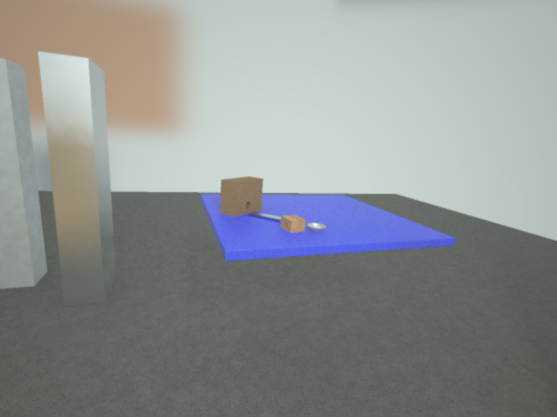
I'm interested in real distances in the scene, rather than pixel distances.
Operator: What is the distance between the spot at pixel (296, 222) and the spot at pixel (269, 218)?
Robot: roughly 15.1 cm
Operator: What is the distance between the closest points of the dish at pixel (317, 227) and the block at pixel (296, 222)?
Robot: roughly 1.2 cm
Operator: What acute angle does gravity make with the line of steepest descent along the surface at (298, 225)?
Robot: roughly 1 degree
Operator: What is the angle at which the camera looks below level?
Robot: roughly 13 degrees
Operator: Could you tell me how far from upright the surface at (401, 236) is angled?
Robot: roughly 89 degrees
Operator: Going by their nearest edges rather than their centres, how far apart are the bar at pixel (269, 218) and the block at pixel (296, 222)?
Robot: roughly 1.8 cm
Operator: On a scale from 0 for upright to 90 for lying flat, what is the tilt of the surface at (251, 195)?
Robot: roughly 0 degrees
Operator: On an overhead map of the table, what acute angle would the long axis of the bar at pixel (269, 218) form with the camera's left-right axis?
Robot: roughly 25 degrees
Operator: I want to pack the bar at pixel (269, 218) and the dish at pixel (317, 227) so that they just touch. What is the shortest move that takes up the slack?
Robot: roughly 7.2 cm
